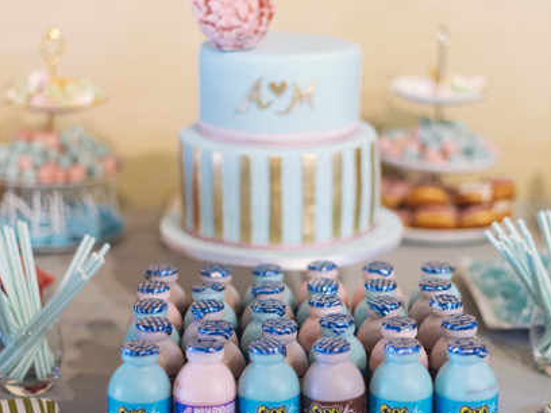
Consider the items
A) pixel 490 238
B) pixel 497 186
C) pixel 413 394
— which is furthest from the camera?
pixel 497 186

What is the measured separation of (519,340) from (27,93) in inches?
36.3

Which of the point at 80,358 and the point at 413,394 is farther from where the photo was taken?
the point at 80,358

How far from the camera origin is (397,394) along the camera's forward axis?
3.24 ft

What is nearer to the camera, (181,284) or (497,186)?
(181,284)

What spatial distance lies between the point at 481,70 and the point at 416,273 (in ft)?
2.07

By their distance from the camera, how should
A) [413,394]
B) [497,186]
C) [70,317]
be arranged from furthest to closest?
[497,186], [70,317], [413,394]

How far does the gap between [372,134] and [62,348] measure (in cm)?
61

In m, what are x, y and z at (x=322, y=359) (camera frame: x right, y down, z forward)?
(0.05, 0.15, 0.99)

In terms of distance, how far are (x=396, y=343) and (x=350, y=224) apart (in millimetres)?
576

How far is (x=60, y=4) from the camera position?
79.7 inches

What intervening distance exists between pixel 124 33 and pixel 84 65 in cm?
11

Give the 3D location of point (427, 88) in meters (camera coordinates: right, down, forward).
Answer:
(0.29, -0.23, 1.91)

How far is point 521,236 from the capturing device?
1.42m

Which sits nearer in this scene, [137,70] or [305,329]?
[305,329]

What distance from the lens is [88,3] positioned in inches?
79.9

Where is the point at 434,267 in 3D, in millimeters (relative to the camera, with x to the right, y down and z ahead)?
(199, 77, 1234)

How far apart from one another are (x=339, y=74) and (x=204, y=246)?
336 mm

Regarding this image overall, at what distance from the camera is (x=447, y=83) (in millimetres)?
1904

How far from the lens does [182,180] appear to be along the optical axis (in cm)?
159

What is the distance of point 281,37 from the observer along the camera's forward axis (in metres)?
1.64

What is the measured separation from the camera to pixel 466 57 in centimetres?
209

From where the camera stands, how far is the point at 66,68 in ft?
6.75
